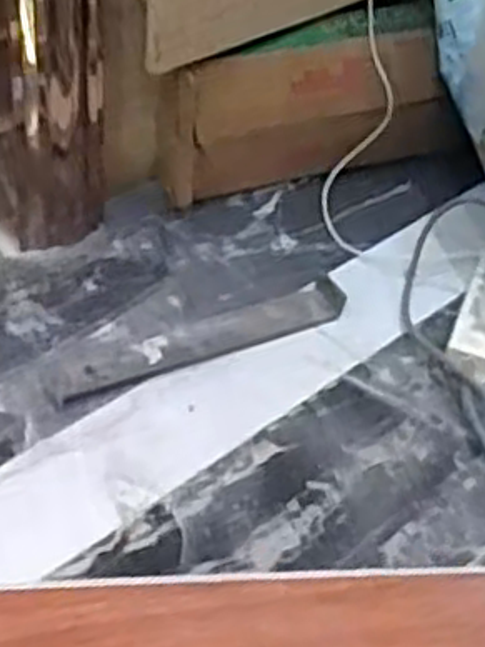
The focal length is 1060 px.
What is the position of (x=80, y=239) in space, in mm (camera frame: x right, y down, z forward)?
(-178, -93, 1170)

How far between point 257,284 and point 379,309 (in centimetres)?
13.3

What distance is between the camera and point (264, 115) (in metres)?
1.20

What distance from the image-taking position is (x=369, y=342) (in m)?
1.09

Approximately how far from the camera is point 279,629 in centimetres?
43.1

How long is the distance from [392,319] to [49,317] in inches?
13.93

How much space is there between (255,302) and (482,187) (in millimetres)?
347

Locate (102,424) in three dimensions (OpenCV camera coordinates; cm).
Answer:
(-12.8, 9.1, 98.4)

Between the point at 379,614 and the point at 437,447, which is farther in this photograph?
the point at 437,447

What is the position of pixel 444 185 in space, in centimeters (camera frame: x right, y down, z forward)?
(24.5, -16.7, 127.9)

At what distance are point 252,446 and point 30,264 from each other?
334 mm

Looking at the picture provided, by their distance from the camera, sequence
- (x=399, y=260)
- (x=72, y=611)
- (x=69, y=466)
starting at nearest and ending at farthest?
(x=72, y=611)
(x=69, y=466)
(x=399, y=260)

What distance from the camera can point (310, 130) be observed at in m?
1.22

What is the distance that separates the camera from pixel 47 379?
99.7cm

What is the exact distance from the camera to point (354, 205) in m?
1.26

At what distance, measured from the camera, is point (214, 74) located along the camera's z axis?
3.747 ft

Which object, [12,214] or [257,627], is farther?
[12,214]

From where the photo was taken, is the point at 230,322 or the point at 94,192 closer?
the point at 230,322

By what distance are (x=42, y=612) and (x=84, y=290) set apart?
2.407ft

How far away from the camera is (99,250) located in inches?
45.80

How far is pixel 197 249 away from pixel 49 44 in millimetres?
334

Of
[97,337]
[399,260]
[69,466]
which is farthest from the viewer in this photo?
[399,260]

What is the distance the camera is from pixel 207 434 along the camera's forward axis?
98.6 cm
